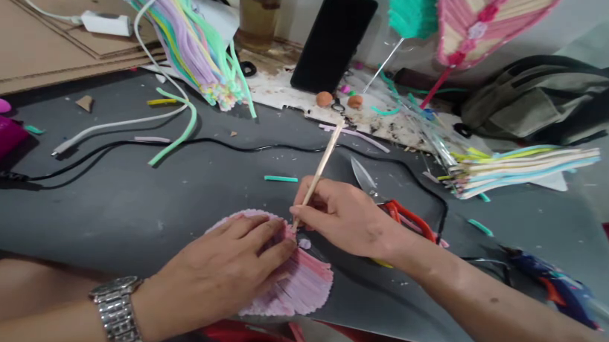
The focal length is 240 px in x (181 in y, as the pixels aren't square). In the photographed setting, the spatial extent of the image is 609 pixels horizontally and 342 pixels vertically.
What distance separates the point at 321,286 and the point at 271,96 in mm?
371

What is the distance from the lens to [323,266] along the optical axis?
0.255m

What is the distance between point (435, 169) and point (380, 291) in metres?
0.274

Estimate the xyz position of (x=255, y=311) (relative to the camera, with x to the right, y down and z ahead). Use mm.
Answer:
(-47, 181, 207)

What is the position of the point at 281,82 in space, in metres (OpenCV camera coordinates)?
(-0.043, -0.197, 0.449)

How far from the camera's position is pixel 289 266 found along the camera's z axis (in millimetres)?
244

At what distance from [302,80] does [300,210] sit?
1.034ft

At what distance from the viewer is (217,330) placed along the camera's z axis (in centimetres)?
37.4

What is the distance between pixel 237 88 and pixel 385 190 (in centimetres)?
28.4

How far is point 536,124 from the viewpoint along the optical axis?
0.427 meters

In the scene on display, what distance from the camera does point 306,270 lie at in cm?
24.6

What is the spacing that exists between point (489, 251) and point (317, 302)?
0.268 meters

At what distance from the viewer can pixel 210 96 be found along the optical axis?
36.4 centimetres

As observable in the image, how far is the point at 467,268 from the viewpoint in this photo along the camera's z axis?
0.188m

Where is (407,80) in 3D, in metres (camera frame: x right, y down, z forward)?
(0.187, -0.218, 0.514)

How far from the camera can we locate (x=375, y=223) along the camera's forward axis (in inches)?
7.81

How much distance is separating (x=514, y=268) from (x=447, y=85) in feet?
1.439

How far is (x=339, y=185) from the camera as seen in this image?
0.740 feet
